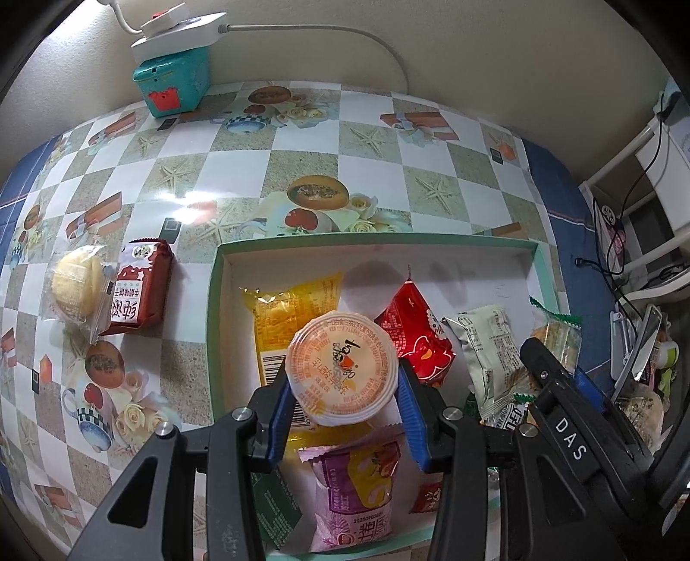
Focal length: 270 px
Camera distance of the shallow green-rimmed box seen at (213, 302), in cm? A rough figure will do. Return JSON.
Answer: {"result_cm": 15}
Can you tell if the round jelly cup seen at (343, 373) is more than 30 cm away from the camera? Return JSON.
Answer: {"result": false}
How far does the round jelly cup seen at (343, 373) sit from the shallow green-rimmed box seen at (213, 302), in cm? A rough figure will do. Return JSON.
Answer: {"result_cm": 10}
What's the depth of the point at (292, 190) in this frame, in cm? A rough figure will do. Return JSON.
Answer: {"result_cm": 22}
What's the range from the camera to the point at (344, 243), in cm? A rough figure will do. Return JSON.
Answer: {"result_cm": 18}
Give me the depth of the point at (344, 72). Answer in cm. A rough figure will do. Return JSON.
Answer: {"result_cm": 26}
